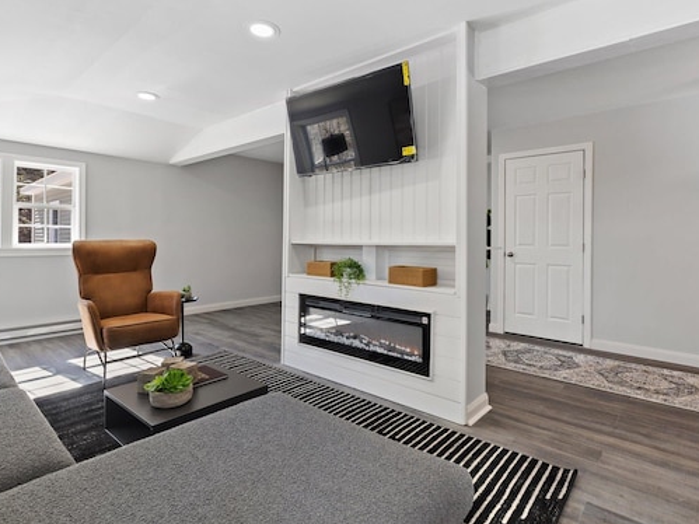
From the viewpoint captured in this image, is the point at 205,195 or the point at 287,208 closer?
the point at 287,208

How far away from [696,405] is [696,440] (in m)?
0.59

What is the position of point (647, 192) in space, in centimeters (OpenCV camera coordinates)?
(283, -66, 369)

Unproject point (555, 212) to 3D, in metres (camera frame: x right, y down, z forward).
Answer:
(2.21, -0.54, 4.21)

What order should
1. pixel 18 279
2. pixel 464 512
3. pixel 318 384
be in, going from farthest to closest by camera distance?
pixel 18 279 > pixel 318 384 > pixel 464 512

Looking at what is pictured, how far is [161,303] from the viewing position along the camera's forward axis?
147 inches

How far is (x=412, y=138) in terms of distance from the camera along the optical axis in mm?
2650

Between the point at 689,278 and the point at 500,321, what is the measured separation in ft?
5.92

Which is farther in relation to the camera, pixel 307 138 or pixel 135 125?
pixel 135 125

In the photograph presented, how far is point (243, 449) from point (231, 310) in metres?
5.33

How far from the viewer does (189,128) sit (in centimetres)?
486

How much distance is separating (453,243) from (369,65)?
150cm

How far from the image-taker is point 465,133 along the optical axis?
2.44 m

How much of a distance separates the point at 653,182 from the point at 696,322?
1311 millimetres

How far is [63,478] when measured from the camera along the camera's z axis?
106cm

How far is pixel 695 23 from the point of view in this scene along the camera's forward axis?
71.3 inches

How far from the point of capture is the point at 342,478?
1.05 metres

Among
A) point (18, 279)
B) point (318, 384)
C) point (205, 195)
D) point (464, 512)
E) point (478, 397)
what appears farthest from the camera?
point (205, 195)

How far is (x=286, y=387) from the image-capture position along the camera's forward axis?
304 cm

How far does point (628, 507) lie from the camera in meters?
1.65

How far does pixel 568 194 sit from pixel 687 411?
7.61 feet

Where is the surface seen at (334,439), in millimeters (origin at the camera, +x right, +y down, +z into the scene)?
(-46, 550, 1257)

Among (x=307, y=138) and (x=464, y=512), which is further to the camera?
(x=307, y=138)
